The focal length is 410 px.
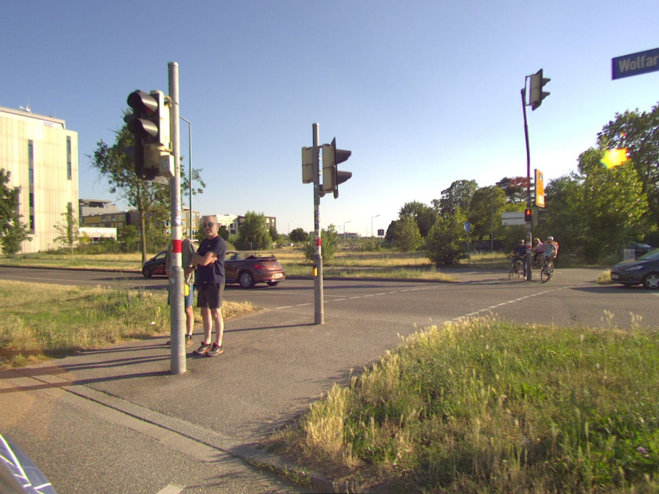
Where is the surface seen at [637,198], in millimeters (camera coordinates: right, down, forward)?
(18755, -2885, 24725)

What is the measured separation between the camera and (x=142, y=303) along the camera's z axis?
8750mm

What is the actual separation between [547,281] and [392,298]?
8565 millimetres

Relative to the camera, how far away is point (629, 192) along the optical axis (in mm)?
25137

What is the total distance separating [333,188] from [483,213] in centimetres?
7629

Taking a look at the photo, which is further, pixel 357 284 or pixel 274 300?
pixel 357 284

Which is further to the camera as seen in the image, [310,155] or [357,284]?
[357,284]

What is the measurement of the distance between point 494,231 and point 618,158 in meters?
49.5

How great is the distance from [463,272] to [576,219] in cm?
938

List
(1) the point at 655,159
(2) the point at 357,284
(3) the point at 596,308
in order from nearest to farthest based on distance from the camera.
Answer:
(3) the point at 596,308, (2) the point at 357,284, (1) the point at 655,159

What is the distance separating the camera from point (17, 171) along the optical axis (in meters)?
73.6

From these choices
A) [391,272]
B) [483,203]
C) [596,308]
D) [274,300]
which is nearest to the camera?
[596,308]

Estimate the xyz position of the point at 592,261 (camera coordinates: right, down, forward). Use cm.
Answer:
(1664, 90, 2574)

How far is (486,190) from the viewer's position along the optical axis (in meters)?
79.1

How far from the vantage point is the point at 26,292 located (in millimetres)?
10744

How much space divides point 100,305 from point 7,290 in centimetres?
514

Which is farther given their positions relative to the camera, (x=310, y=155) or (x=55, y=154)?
(x=55, y=154)

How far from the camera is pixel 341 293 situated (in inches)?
456

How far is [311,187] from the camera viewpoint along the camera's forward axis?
23.8 ft

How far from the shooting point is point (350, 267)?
2382 centimetres

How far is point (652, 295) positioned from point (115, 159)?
2821 centimetres

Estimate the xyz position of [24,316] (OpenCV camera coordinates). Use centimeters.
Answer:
(-534, 118, 730)

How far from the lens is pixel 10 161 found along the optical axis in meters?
72.6
